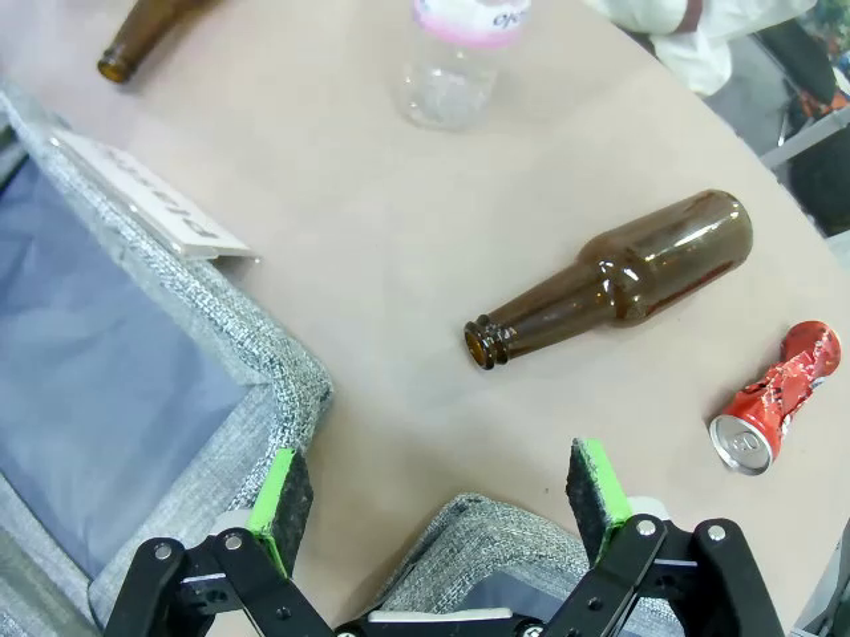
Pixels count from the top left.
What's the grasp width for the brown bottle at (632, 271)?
50 mm
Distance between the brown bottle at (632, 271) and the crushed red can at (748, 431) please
133 mm
